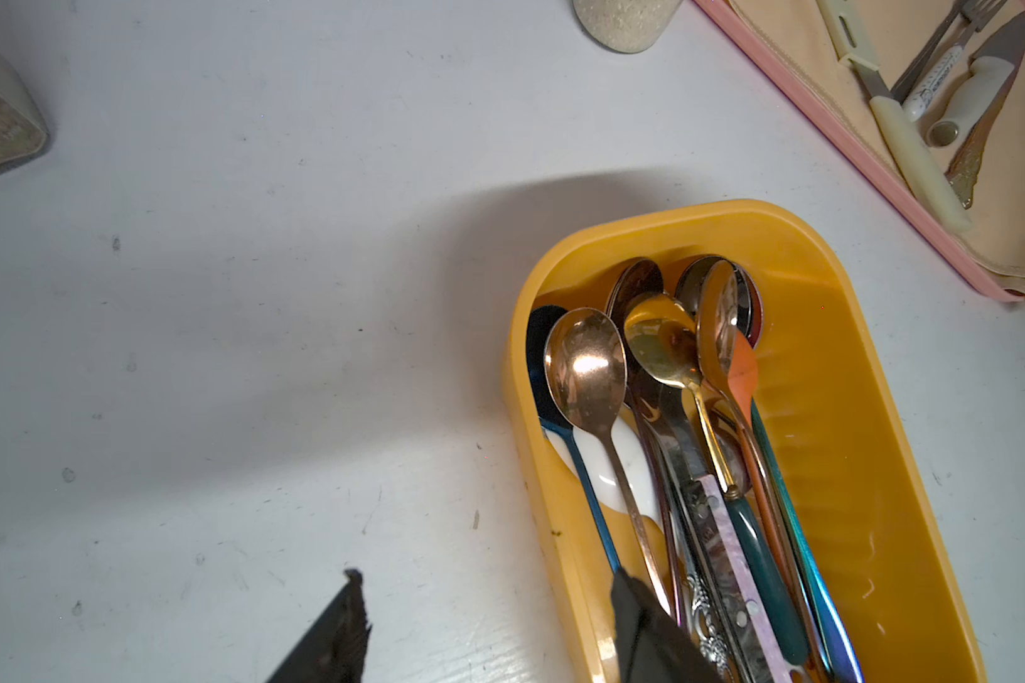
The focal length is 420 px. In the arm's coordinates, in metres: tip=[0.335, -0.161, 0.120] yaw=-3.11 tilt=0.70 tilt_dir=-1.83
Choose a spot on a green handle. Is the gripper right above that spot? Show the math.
Green handle: pixel (783, 619)
Going straight down, the gripper lands at: (435, 521)
Gap right in the image ≈ 0.163 m
Gap up in the image ≈ -0.043 m
Image right, in the arm's axes = (cos(yaw), sin(yaw)) = (cos(-3.11), sin(-3.11)) = (-1.000, -0.032)
Image up, in the arm's axes = (-sin(yaw), cos(yaw)) = (0.032, -1.000)
Move = gap right × image right + gap up × image up = 0.163 × (-1.000, -0.032) + (-0.043) × (0.032, -1.000) = (-0.164, 0.038) m
New position = tip + move = (0.335, -0.161) + (-0.164, 0.038) = (0.171, -0.123) m
Length of the move = √((-0.164)² + 0.038²) = 0.168 m
Lined up (within 0.02 m)? 0.168 ≥ 0.02, so no
